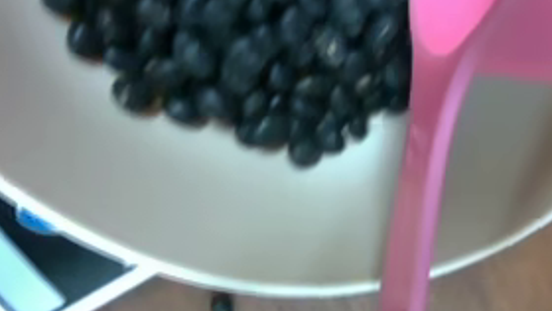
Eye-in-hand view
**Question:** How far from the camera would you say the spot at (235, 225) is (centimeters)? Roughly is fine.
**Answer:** Close to 14 centimeters.

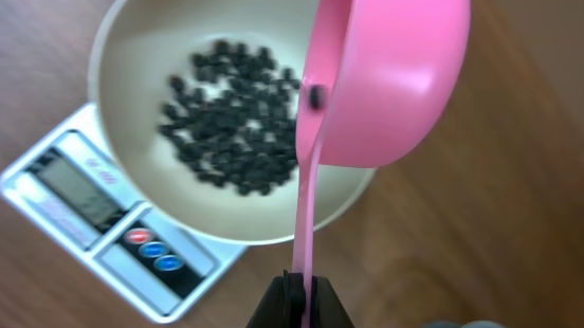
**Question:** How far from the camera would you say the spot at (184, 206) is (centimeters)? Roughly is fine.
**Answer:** Close to 21 centimeters.

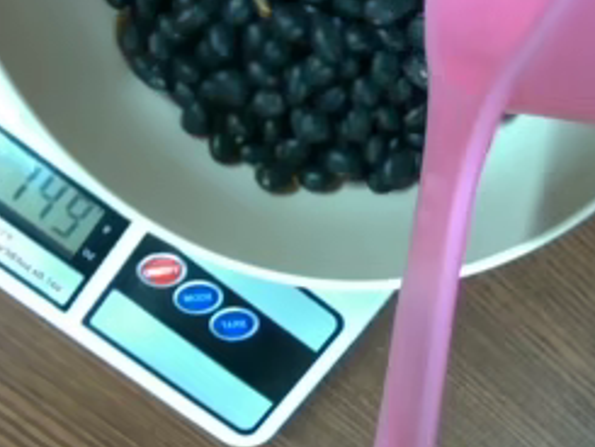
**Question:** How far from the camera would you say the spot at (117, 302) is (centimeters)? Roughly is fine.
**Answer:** Close to 26 centimeters.

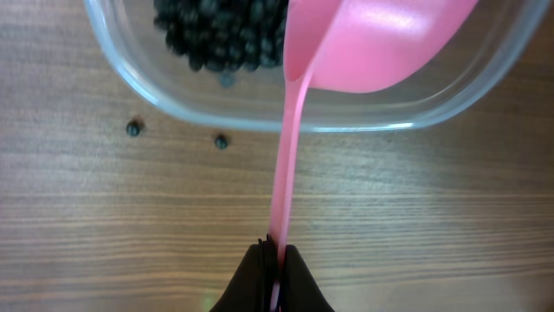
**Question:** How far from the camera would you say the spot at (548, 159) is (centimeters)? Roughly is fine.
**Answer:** Close to 25 centimeters.

